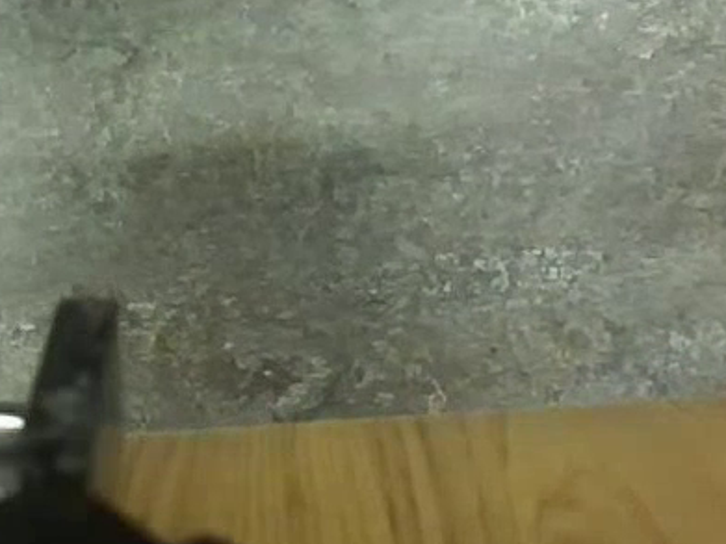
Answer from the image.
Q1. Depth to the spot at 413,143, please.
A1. about 0.982 m

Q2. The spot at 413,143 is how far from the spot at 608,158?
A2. about 0.138 m

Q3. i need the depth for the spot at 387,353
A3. about 1.016 m

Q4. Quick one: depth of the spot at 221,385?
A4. about 1.016 m

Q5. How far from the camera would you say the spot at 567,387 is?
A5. about 1.027 m

